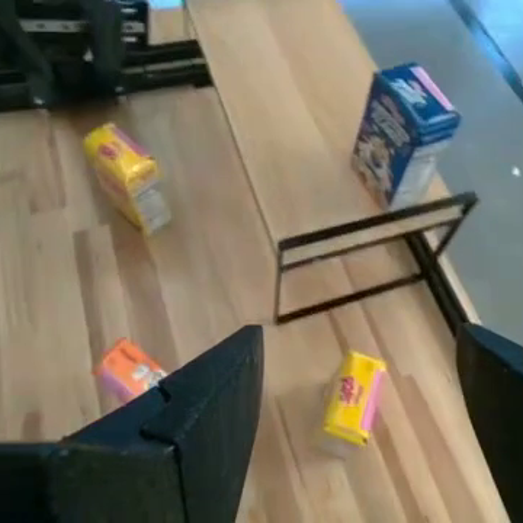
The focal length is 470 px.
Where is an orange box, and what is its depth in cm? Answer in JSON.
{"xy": [130, 372], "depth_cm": 39.2}
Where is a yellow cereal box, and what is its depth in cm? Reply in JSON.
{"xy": [130, 175], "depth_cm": 49.0}
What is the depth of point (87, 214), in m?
0.599
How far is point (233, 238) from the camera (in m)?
0.610
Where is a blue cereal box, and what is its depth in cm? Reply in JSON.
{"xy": [410, 121], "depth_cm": 38.0}
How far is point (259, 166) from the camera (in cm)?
48.6
